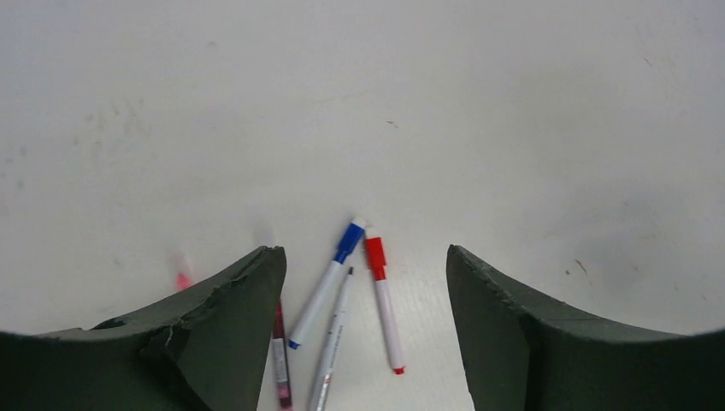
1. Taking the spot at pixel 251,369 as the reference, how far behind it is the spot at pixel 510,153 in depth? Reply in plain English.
23.4 centimetres.
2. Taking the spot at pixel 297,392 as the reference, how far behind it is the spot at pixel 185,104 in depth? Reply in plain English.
4.3 centimetres.
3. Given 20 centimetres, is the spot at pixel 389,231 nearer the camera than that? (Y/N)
N
